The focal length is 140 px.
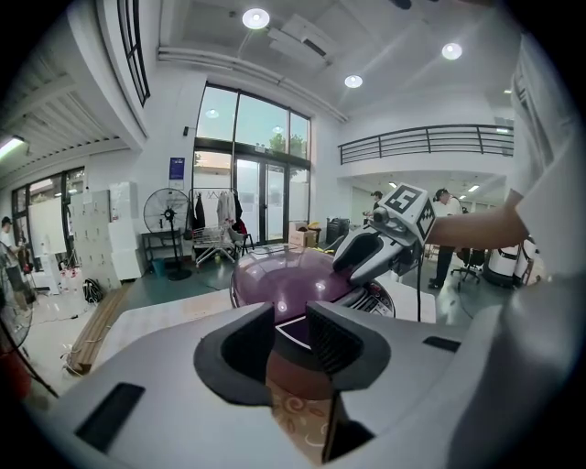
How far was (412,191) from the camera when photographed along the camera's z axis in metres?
0.179

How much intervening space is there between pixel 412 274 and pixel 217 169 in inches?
183.18

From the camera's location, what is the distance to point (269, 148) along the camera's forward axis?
3384 mm

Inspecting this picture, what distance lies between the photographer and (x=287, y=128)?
361.9 cm

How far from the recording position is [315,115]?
12.329 ft

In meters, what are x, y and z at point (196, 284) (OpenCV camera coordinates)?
(-1.380, 0.735, 1.777)

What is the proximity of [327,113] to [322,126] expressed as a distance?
0.686m

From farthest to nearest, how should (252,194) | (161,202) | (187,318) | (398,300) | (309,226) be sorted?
1. (309,226)
2. (252,194)
3. (161,202)
4. (398,300)
5. (187,318)

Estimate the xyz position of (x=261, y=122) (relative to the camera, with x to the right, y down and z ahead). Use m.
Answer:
(-0.765, -3.102, 3.156)

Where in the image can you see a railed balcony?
(431, 142)

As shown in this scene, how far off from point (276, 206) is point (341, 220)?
2.012 metres

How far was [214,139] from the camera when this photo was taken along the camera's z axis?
255.6 cm

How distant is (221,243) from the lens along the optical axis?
2.432m

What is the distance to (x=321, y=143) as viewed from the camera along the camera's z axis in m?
4.062

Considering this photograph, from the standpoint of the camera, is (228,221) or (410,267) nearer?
(410,267)

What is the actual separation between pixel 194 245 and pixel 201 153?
80.17 inches

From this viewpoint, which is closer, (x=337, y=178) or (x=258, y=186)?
(x=258, y=186)

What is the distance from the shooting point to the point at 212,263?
8.261 feet
